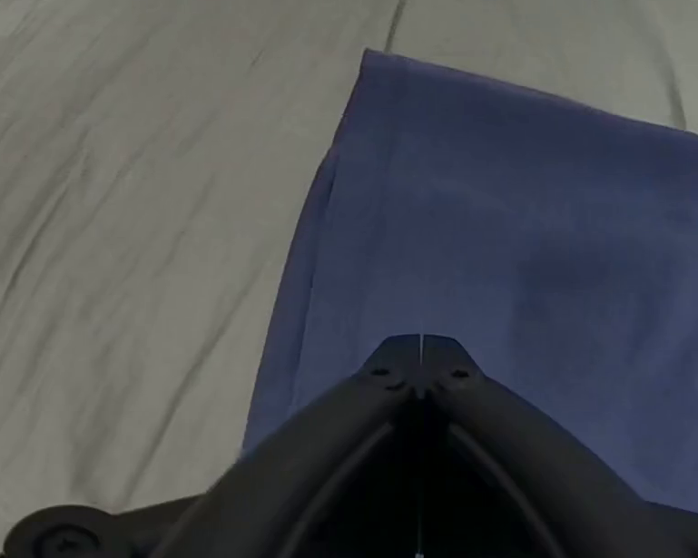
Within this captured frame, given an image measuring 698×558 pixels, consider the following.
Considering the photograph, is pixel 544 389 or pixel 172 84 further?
pixel 172 84

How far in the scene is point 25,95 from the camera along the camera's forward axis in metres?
0.207

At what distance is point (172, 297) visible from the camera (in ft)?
0.610

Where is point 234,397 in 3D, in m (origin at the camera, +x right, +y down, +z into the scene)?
(-0.039, 0.042, 0.178)

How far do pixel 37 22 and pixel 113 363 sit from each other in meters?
0.180

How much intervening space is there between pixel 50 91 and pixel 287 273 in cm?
14.3

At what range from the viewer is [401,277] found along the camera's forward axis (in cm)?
19.4

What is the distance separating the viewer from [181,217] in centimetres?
19.4

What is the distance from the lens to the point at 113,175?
0.198 meters

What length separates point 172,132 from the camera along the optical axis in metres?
0.204

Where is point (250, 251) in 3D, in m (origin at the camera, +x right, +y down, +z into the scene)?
(-0.036, -0.009, 0.192)

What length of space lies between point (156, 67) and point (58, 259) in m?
0.096

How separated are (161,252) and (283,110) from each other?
0.078 meters

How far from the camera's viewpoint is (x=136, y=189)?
0.197 m

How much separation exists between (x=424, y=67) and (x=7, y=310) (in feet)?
0.678

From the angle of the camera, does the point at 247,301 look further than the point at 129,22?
No

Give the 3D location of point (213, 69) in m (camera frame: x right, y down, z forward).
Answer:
(-0.063, -0.090, 0.214)

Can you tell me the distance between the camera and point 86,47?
215mm

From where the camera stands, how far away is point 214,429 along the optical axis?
17.4 centimetres

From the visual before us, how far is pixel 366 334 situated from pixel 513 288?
60mm
